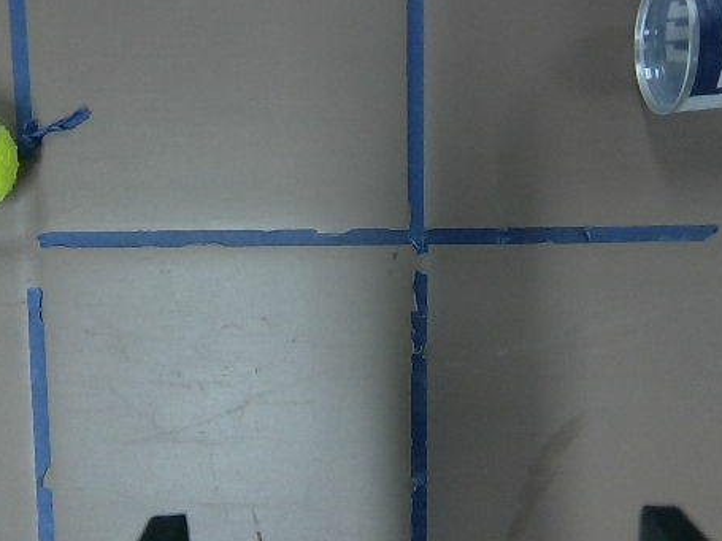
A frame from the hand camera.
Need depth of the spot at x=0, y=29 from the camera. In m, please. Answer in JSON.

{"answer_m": 0.440}

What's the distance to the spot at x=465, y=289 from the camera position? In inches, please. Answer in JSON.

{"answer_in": 18.1}

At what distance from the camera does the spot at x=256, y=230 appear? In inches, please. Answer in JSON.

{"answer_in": 17.9}

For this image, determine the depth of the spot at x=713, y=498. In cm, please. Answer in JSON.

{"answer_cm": 47.6}

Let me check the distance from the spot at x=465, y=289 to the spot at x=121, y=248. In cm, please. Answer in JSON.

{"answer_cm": 21.6}

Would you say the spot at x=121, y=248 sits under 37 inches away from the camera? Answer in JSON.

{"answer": true}

